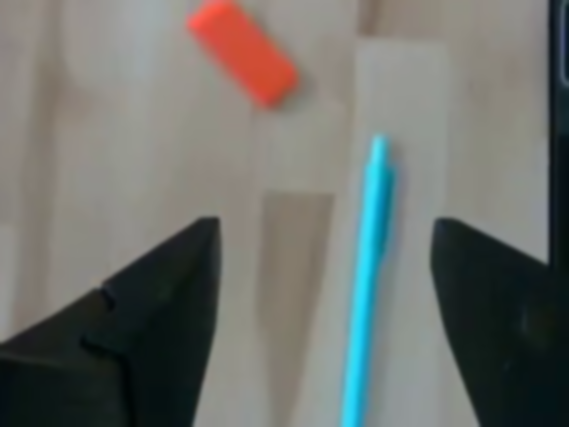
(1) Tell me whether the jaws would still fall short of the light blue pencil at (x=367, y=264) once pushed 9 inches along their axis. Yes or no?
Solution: No.
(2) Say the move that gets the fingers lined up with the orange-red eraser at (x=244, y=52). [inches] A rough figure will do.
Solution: Left 1 inch, up 1 inch.
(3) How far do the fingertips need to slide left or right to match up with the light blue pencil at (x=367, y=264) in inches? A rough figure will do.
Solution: Right 1 inch.
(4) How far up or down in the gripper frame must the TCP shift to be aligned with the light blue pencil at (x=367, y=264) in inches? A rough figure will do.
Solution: Down 3 inches.
